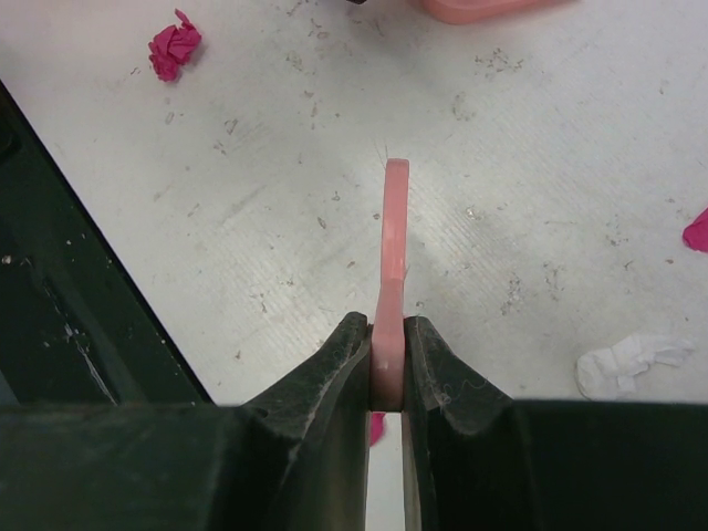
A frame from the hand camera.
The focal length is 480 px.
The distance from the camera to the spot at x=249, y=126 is 42.1 cm.
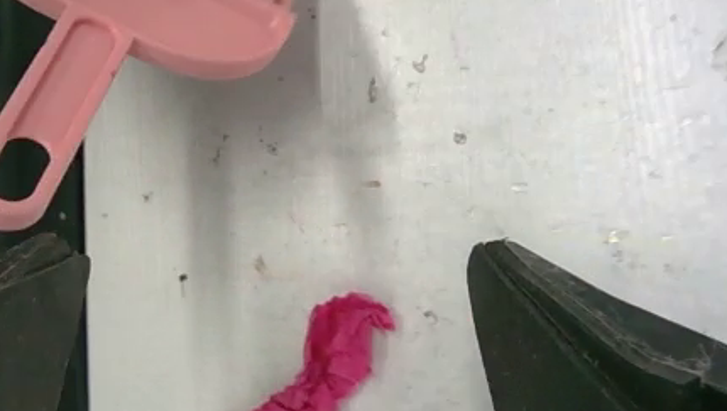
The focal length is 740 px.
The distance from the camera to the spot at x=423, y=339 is 32.4 cm.
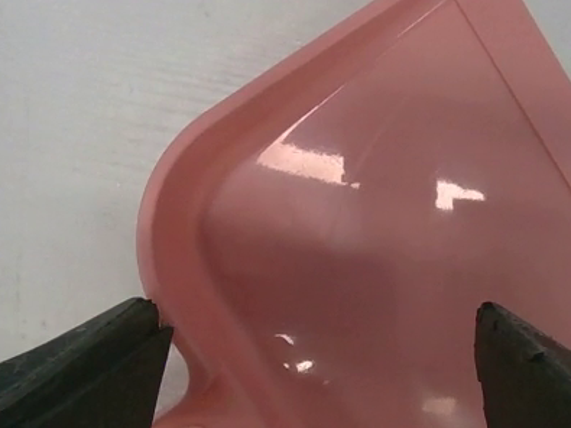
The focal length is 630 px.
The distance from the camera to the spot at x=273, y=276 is 17.9 cm.
